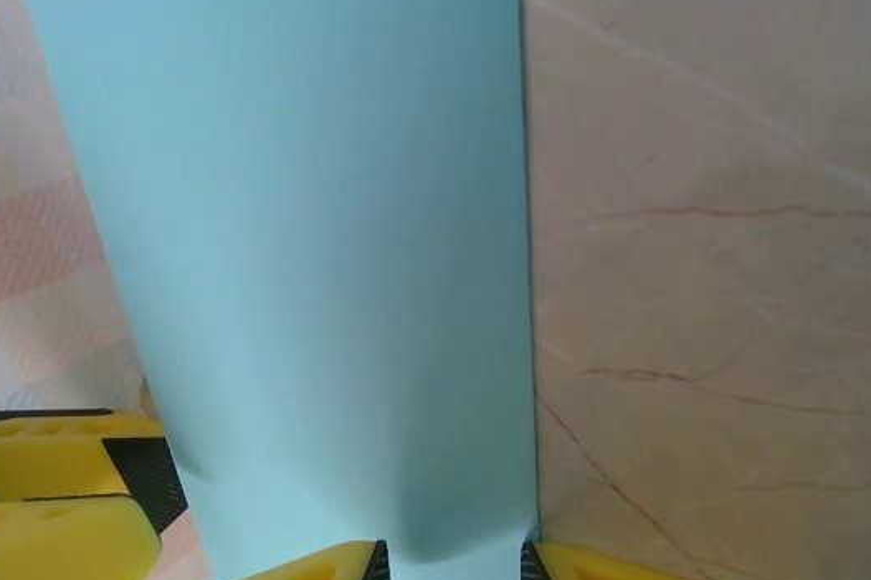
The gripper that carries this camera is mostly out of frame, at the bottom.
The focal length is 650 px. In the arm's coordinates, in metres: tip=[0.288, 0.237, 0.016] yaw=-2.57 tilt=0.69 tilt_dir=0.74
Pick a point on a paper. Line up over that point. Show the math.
Paper: at (291, 227)
Where the gripper would land: (478, 550)
Offset right in the picture: about -0.031 m
Offset up in the picture: about 0.044 m
Picture right, in the arm's axes = (cos(yaw), sin(yaw)) = (cos(-2.57), sin(-2.57)) = (-0.841, -0.541)
Picture up, in the arm's axes = (-sin(yaw), cos(yaw)) = (0.541, -0.841)
Move = offset right * picture right + offset up * picture up = -0.031 * (-0.841, -0.541) + 0.044 * (0.541, -0.841) = (0.050, -0.020) m
Goal = tip + move = (0.288, 0.237) + (0.050, -0.020) = (0.338, 0.217) m
Length of the move = sqrt(0.050^2 + (-0.020)^2) = 0.054 m
Lined up already (within 0.02 m)? 0.054 >= 0.02, so no
